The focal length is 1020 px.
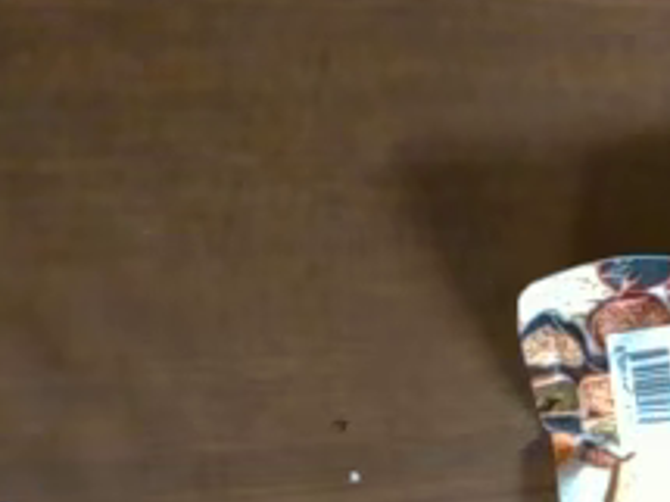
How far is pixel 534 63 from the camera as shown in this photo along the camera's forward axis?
0.29 m

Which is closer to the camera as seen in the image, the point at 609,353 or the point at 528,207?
the point at 609,353

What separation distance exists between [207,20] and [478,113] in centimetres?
8.1

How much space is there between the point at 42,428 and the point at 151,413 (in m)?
0.03

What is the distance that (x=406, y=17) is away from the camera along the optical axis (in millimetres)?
294

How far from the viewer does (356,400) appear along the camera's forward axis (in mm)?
309

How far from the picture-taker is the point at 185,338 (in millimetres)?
307

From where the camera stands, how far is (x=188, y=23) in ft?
0.97

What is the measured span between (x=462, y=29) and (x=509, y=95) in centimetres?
2.4

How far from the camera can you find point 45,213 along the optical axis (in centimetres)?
30.3

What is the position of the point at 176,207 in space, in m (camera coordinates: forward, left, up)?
(0.303, 0.043, 0.013)

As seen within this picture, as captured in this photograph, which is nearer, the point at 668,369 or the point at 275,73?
the point at 668,369

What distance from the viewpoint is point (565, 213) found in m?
0.30

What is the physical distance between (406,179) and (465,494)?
98 mm

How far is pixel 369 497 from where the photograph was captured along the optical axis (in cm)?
31.3

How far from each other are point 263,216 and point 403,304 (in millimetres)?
48

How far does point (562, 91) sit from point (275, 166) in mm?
87

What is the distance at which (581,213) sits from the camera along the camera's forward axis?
30.1 cm

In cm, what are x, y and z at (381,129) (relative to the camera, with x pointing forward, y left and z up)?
(29.9, -1.5, 3.6)

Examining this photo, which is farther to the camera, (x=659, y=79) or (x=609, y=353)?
(x=659, y=79)

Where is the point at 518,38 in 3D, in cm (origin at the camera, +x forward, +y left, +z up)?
(29.5, -5.5, 6.3)
